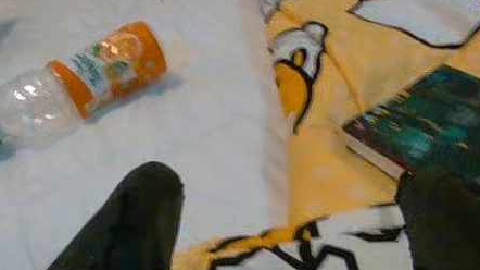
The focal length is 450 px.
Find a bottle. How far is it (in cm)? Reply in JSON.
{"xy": [40, 105], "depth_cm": 38.3}
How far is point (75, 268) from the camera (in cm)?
6.7
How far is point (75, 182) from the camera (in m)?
0.360
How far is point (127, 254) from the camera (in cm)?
7.2
